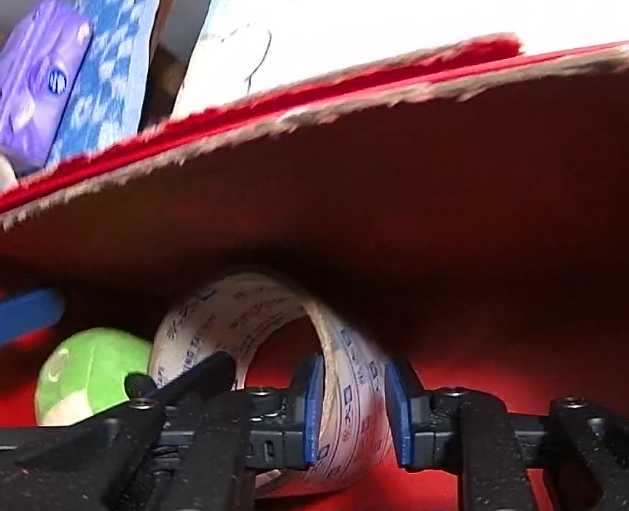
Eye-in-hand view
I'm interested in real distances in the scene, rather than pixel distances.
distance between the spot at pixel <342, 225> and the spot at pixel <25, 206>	10 cm
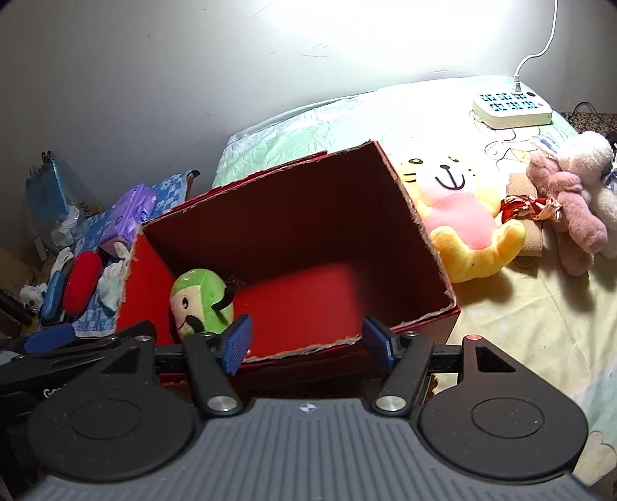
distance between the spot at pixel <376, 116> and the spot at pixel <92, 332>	66 cm
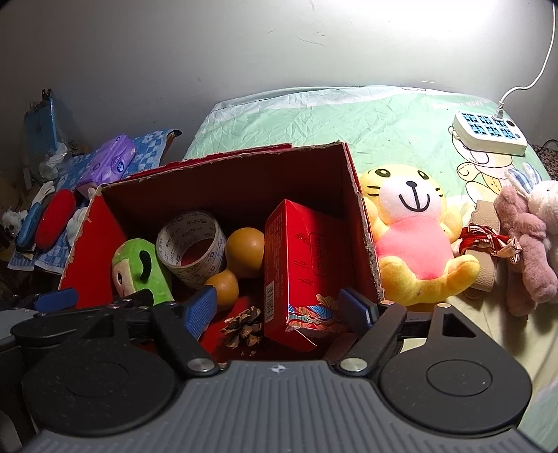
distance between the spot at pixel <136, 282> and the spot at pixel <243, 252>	12 cm
